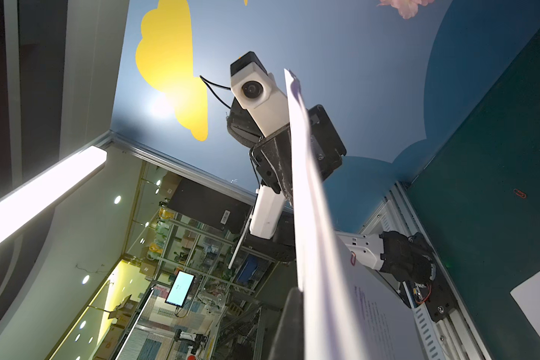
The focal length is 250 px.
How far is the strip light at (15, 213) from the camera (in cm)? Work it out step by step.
Physical size ≈ 7.0 cm
Edge pixels: (4, 197), (24, 224)
Size in the image = sqrt((24 - 4)^2 + (224 - 197)^2) = 34 px
Distance = focal length * physical size / size in the image = 250 * 7.0 / 34 = 51.5 cm
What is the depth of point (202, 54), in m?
0.713
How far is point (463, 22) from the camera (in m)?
0.656
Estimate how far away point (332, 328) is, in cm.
7.4
